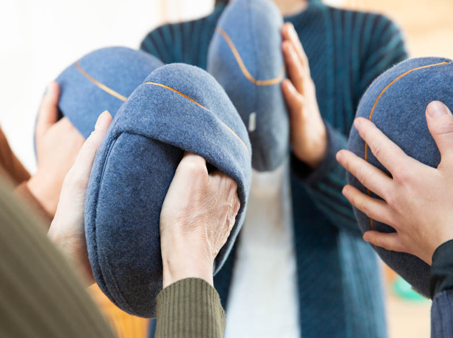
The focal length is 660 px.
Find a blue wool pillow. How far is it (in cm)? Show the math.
Pixel: (151, 174)
Endpoints: (107, 294), (202, 70)
Apparent size = √((202 − 107)² + (294 − 70)²) = 243 px
True size ≈ 27.0 cm
Distance = focal length × true size ÷ apparent size = 660 × 27.0 ÷ 243 = 73.3 cm
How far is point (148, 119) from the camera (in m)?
0.724
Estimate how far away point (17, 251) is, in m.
0.493
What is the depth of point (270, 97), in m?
1.013
